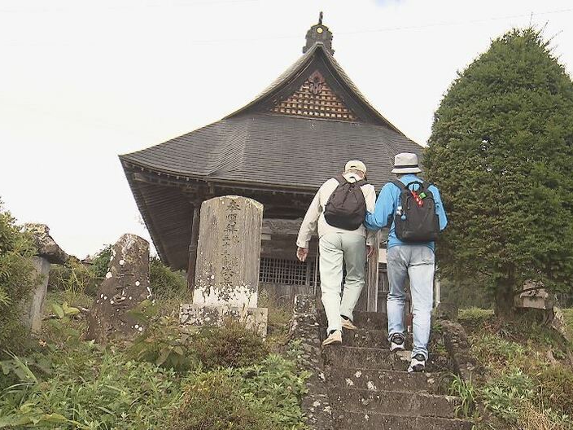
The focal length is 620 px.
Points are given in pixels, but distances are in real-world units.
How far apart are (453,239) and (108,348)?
3.81 metres

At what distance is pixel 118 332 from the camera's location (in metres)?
7.38

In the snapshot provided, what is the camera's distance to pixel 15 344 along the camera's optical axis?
5.09 m

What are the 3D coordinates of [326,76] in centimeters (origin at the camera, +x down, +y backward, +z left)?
(-340, -1525, -99)

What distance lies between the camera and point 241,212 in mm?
7916

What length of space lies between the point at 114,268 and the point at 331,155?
6975mm

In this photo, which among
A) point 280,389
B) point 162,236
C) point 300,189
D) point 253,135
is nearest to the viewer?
point 280,389

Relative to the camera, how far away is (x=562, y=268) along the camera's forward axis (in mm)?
6363

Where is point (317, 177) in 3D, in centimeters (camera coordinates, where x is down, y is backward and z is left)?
(-73, -1223, -60)

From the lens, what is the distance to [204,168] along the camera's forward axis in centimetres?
1195

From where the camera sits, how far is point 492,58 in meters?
7.52

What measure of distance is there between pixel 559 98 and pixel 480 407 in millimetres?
3816

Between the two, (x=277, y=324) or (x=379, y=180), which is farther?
(x=379, y=180)

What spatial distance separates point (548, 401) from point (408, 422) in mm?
1294

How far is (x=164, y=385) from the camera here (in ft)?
16.7

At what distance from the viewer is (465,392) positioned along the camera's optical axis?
207 inches

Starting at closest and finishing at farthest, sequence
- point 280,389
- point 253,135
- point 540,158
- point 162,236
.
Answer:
point 280,389 → point 540,158 → point 253,135 → point 162,236

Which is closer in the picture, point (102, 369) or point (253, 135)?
point (102, 369)

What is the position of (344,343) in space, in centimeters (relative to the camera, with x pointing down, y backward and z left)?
(133, -639, -60)

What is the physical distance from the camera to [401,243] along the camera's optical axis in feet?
19.7

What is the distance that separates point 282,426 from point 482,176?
12.0 feet

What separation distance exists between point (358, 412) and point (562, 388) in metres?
1.81
